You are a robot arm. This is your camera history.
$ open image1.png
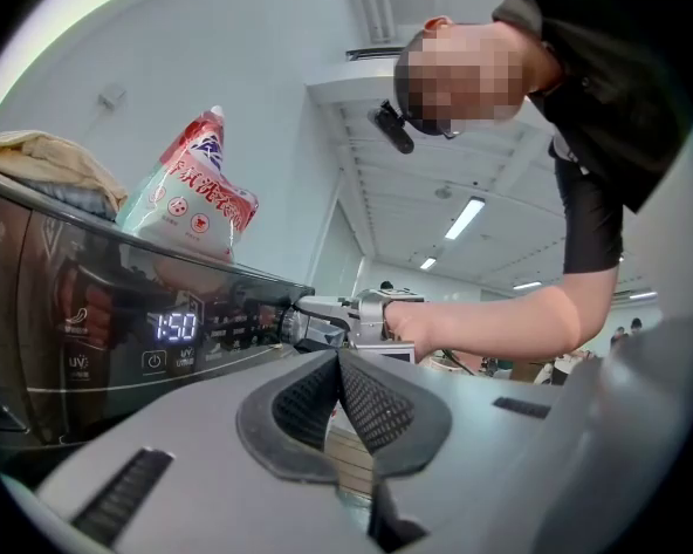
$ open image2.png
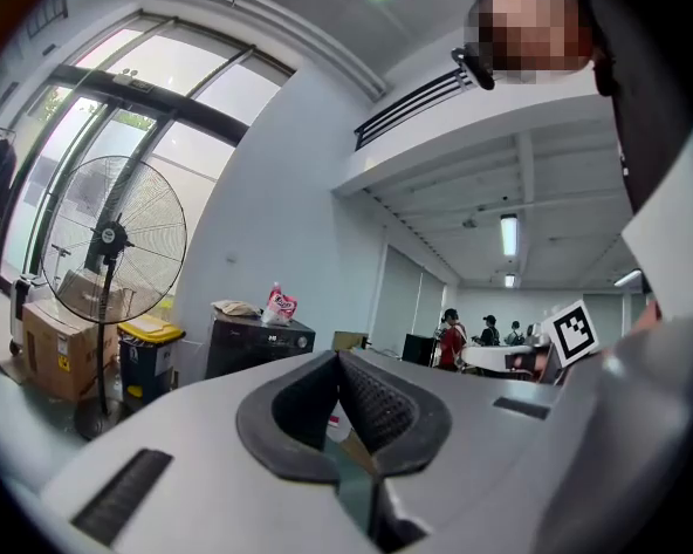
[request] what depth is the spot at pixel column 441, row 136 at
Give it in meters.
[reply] Somewhere near 1.01 metres.
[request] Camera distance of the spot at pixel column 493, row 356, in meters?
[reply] Maybe 0.18 metres.
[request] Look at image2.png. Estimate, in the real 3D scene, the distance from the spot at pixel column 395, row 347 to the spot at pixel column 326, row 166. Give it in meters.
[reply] roughly 3.33 metres
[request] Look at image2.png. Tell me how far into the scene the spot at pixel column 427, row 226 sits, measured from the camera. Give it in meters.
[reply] Looks like 2.84 metres.
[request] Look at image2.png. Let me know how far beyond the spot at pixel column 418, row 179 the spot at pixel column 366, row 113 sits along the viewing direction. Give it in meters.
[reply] The spot at pixel column 366, row 113 sits 0.63 metres further back.
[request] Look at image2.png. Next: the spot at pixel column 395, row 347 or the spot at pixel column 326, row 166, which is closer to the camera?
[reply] The spot at pixel column 326, row 166 is closer to the camera.
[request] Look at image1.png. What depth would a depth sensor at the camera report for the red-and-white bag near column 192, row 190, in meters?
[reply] That's 0.15 metres.
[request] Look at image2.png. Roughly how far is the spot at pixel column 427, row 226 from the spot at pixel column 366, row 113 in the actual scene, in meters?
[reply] Best guess: 2.38 metres.
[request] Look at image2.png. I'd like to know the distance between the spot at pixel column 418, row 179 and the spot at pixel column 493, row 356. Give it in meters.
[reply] 2.20 metres or so.
